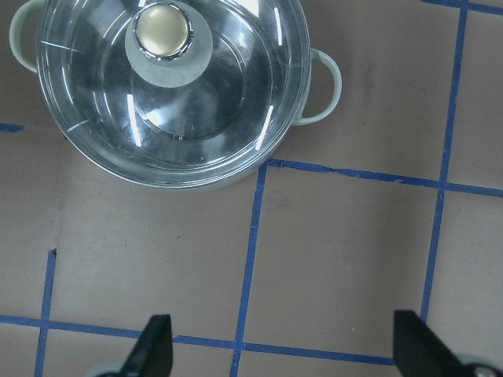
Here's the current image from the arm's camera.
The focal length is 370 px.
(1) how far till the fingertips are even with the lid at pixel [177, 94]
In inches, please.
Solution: 10.7 in
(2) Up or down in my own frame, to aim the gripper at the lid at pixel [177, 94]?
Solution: up
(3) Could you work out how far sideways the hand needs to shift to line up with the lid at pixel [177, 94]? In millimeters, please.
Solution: 99 mm to the left
